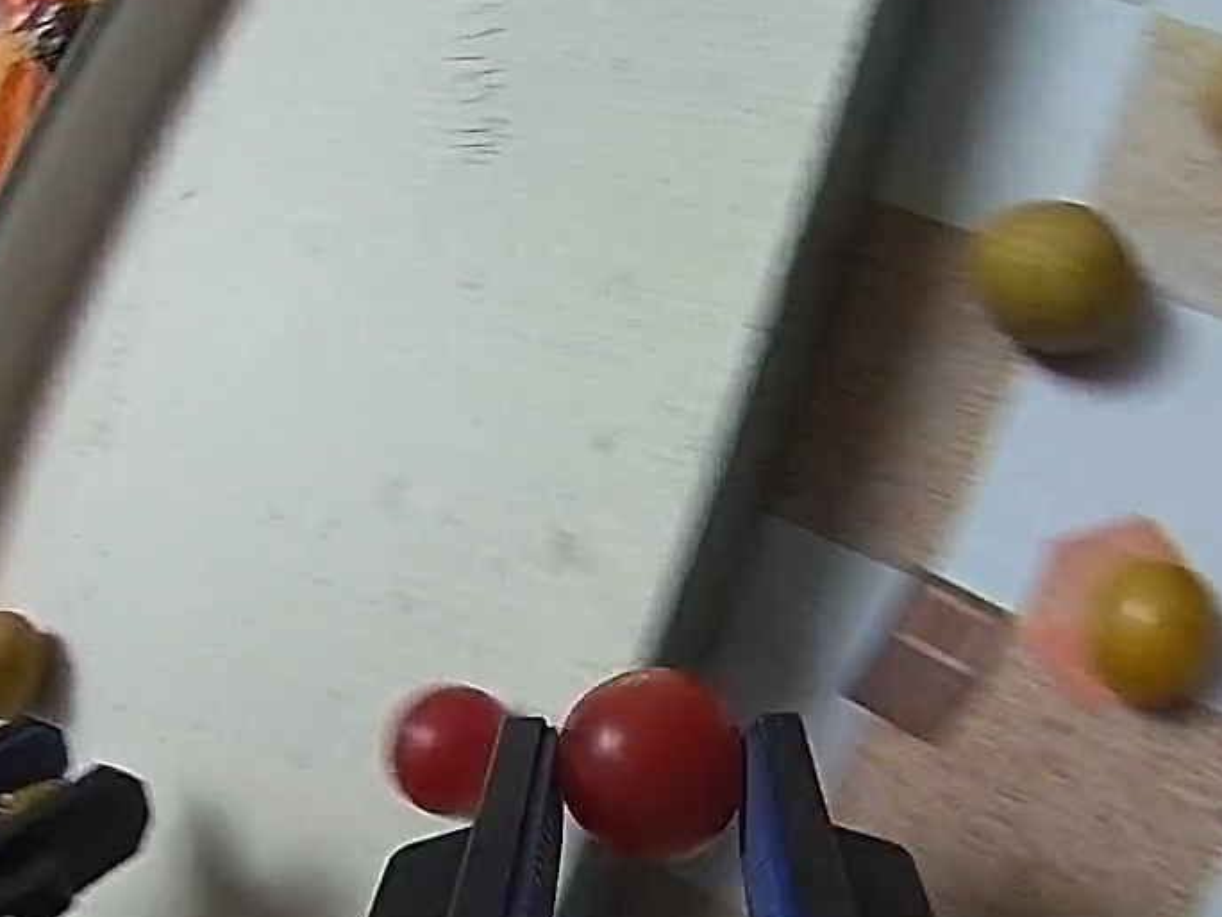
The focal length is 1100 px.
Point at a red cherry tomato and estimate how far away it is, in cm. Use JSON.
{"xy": [654, 769], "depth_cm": 11.1}
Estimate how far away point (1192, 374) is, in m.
0.172
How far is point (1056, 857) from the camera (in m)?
0.160
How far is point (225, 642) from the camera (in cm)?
21.7
